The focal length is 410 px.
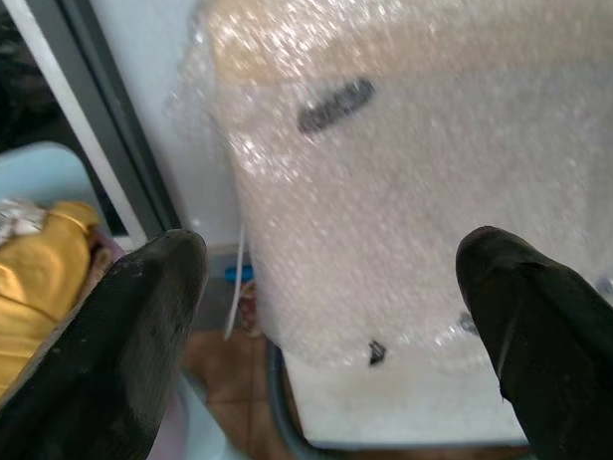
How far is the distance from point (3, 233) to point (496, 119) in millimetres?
372

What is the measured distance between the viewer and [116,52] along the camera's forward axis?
784 mm

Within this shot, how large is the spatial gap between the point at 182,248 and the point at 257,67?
0.798 ft

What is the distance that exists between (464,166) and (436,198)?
0.035 m

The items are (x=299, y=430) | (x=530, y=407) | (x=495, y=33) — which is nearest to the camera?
(x=530, y=407)

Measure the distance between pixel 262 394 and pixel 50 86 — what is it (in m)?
0.768

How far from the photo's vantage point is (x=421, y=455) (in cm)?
76.5

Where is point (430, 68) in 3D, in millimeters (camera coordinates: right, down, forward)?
(88, -115, 287)

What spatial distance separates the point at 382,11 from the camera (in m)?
0.268

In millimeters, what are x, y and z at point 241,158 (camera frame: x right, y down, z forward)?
(-58, -63, 361)

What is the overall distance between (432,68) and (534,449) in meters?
0.268

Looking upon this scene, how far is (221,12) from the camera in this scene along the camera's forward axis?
278mm

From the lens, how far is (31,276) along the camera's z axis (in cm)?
28.2

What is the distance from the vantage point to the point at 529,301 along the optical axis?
0.071 meters

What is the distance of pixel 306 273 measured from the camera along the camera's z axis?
0.414 m

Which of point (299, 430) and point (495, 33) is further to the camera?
point (299, 430)

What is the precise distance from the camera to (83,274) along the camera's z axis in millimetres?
315

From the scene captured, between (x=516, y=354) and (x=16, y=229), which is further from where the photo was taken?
(x=16, y=229)

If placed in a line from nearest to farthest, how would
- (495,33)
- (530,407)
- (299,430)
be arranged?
1. (530,407)
2. (495,33)
3. (299,430)

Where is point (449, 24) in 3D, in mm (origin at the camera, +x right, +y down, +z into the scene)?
(96, -138, 270)

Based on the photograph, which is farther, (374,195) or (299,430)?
(299,430)

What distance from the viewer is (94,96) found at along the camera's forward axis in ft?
2.591

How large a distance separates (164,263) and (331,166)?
268 millimetres
